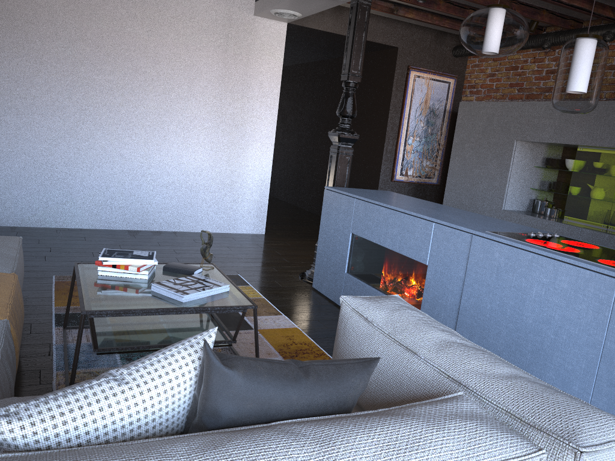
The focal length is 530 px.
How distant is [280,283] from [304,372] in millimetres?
3213

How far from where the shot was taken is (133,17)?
527cm

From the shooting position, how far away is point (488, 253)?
2612 millimetres

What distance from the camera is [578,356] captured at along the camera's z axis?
2155 millimetres

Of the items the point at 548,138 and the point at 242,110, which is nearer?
the point at 548,138

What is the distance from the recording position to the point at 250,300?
2.54 m

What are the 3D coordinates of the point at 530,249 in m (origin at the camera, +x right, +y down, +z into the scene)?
(1.00, 0.07, 2.39)

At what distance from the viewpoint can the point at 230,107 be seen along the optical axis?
19.3 feet

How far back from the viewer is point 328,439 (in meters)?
1.00

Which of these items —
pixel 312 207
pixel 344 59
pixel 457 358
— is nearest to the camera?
pixel 457 358

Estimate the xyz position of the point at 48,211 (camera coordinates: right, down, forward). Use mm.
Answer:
(-2586, -224, 5327)

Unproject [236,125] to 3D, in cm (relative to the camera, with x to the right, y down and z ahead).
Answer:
(-79, -121, 595)

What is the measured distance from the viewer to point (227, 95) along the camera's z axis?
5836mm

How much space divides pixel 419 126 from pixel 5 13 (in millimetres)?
4721

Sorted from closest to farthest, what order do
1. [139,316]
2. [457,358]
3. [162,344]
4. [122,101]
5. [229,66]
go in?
[457,358], [162,344], [139,316], [122,101], [229,66]

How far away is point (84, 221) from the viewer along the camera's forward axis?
5489 mm

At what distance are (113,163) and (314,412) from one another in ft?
16.1

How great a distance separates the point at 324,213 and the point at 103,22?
3.01 metres

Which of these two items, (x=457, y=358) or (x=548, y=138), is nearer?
(x=457, y=358)

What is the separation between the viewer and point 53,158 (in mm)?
5243

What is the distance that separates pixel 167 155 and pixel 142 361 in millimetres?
4874

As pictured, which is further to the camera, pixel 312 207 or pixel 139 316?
pixel 312 207

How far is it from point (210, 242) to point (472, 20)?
1.83 metres
